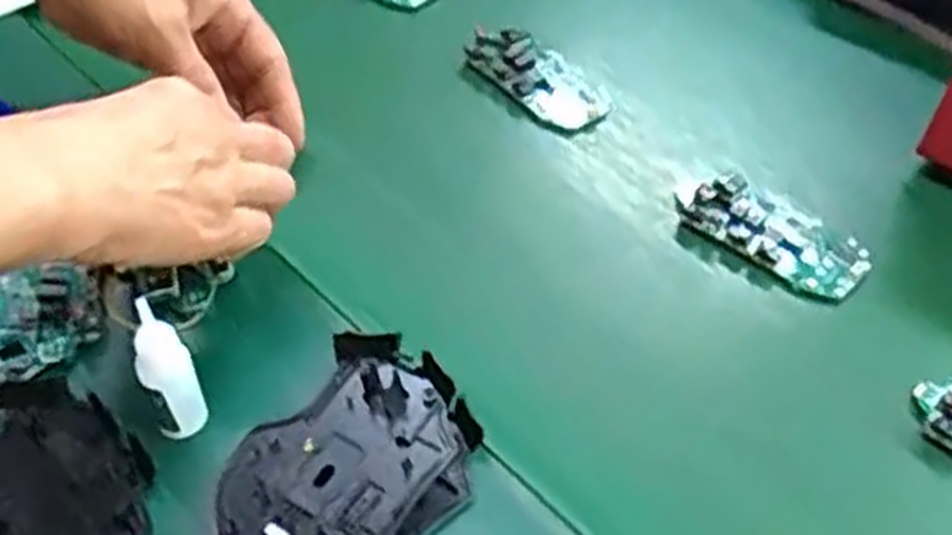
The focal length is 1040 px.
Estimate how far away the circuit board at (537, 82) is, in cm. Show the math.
Edges: (474, 32), (596, 126)
Actual size: about 8.8 cm
Size in the image = sqrt((596 - 474)^2 + (126 - 32)^2) = 154 px
Depth = focal length * actual size / size in the image = 1040 * 8.8 / 154 = 59.4 cm
